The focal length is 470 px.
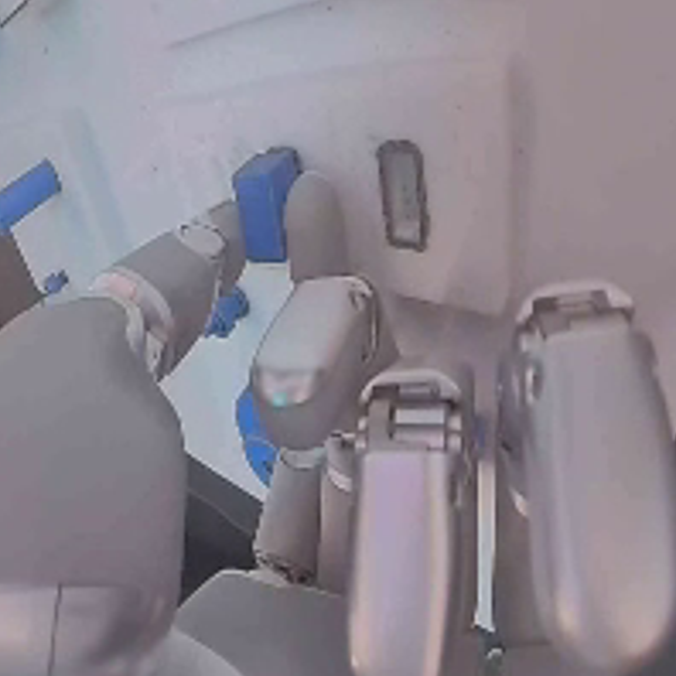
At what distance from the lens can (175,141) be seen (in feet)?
0.482

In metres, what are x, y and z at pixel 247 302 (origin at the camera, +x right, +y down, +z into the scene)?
(-0.037, -0.012, 0.186)

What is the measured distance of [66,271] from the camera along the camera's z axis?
0.247 metres

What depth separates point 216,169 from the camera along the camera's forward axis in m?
0.143

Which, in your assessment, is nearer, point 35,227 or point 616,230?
point 616,230

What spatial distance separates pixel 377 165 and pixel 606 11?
5.9 centimetres

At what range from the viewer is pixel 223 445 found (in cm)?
28.4

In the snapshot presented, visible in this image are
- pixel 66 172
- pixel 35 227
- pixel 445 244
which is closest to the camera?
pixel 445 244

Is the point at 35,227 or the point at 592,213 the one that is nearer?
the point at 592,213

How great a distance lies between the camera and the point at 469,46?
91 mm

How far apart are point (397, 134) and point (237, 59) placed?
0.175ft

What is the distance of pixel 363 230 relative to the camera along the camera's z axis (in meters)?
0.125

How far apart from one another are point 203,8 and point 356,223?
64 millimetres

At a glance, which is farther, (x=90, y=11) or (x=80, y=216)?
(x=80, y=216)

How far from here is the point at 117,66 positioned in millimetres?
148

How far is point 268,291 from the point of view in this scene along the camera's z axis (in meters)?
0.176

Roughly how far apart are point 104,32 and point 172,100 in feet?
0.125

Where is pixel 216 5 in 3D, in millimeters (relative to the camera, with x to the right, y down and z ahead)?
(-30, -71, 108)

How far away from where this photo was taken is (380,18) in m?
0.098

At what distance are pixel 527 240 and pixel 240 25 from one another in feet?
0.289

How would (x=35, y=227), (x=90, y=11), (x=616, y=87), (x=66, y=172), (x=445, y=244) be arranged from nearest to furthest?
(x=616, y=87) → (x=445, y=244) → (x=90, y=11) → (x=66, y=172) → (x=35, y=227)

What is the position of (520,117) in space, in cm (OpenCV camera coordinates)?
(4.1, -3.7, 9.4)

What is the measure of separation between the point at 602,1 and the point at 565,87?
16 mm
